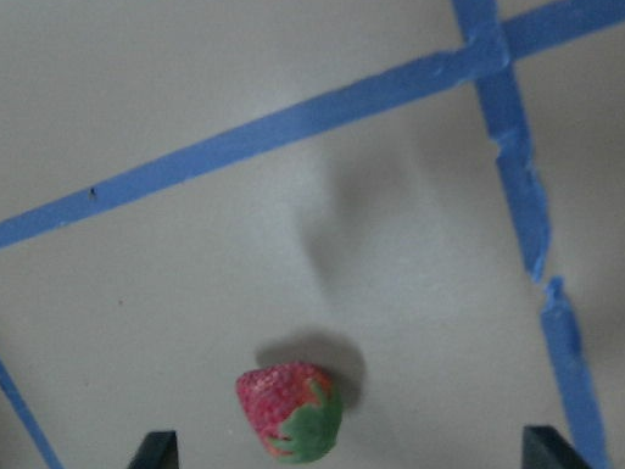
(1) how far is the spot at 584,54 from the spot at 190,296 in real life
[A] 23.5 cm
[B] 14.3 cm
Solution: B
(2) What's the camera's distance to the spot at 540,35?
[A] 6.6 cm
[B] 3.2 cm
[C] 13.5 cm
Solution: C
(3) What's the distance to the spot at 584,54 from the camera position?
[A] 26.3 cm
[B] 13.4 cm
[C] 6.8 cm
Solution: B
(4) What's the depth of the spot at 508,437 in this frame?
[A] 18.1 cm
[B] 4.0 cm
[C] 1.9 cm
[D] 8.5 cm
Solution: A
